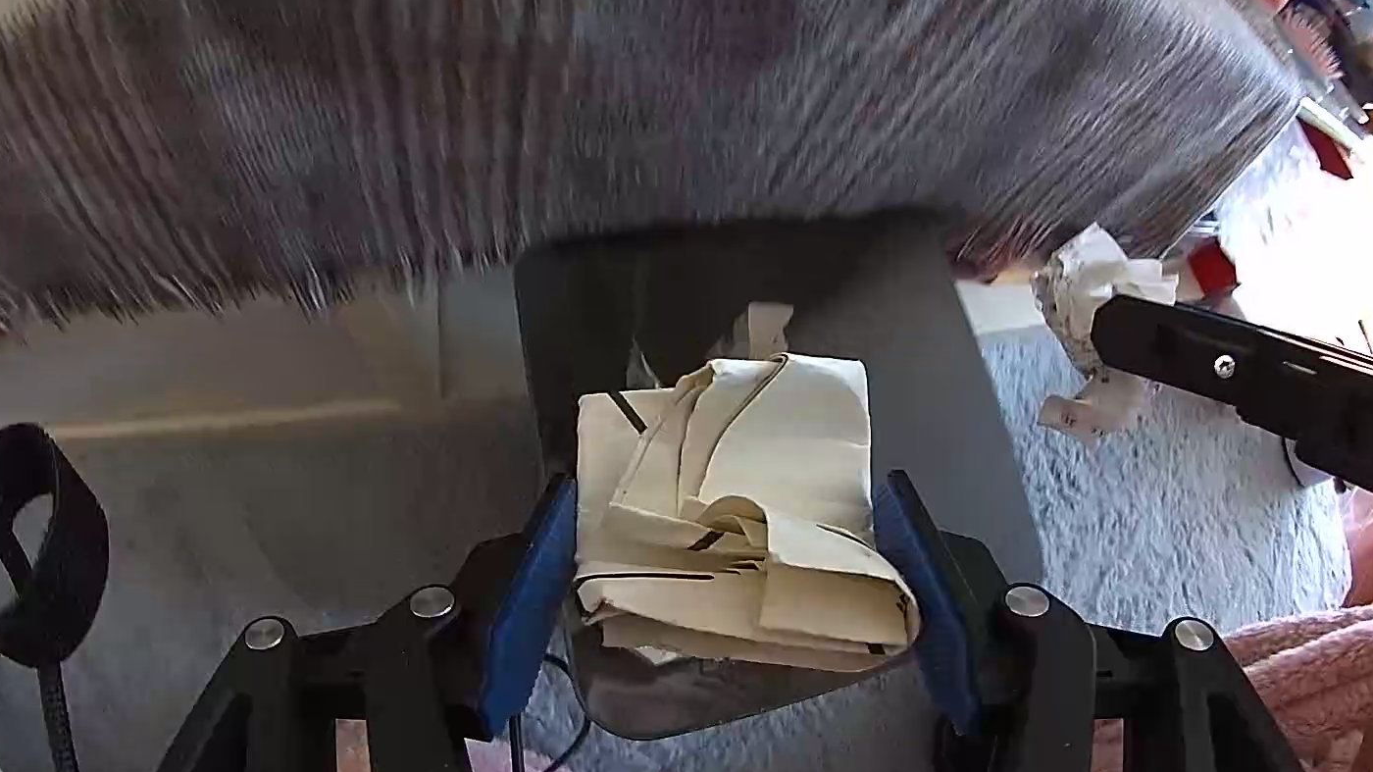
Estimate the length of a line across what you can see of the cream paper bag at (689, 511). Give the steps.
Real span ≈ 5.5 cm
Edges: (579, 511), (870, 513)
Span in pixels = sqrt((870 - 579)^2 + (513 - 511)^2) = 291 px
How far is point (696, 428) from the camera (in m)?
0.110
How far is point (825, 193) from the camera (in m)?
0.221
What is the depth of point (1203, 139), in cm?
22.0
